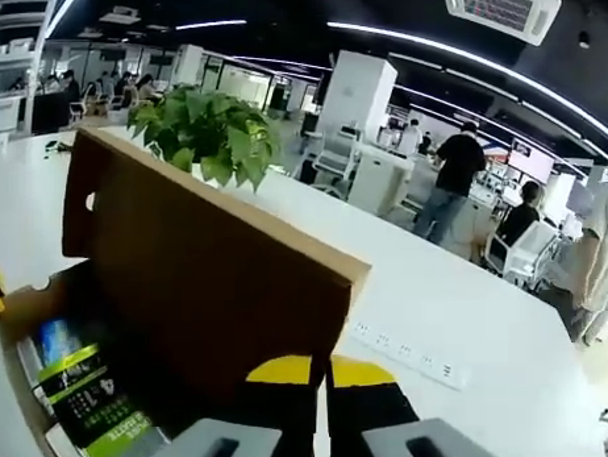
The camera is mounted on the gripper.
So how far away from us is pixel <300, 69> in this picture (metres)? About 5.205 metres
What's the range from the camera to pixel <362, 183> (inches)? About 121.9 inches
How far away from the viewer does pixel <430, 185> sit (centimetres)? About 273.5 centimetres
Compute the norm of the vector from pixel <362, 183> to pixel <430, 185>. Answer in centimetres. About 78.1 centimetres
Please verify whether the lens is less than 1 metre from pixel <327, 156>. No
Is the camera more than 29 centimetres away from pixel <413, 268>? Yes
